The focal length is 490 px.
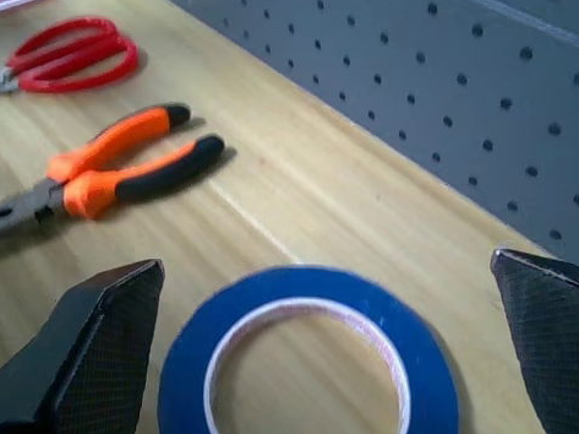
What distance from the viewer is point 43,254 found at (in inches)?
9.58

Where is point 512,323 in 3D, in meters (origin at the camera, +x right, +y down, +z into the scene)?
(0.044, 0.021, 0.095)

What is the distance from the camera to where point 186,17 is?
39.9 cm

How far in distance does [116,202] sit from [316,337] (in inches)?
5.18

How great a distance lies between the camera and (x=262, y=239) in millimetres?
254

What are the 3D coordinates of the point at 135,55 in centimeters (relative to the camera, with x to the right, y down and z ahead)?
(-11.1, -11.6, 35.1)

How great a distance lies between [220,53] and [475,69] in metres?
0.20

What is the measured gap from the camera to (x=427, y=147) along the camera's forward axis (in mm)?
275

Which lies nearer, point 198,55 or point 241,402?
point 241,402

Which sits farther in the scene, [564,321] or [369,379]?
[369,379]

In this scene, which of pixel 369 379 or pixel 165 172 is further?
pixel 165 172

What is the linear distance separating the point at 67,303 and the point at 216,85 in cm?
28.6

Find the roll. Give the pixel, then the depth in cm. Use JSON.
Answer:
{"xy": [306, 397], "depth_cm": 20.0}

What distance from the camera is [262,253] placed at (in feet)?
0.81

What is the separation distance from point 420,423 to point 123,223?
176 mm

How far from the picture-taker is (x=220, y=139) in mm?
281

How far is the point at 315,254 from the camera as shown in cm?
24.7

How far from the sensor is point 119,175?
0.837 ft
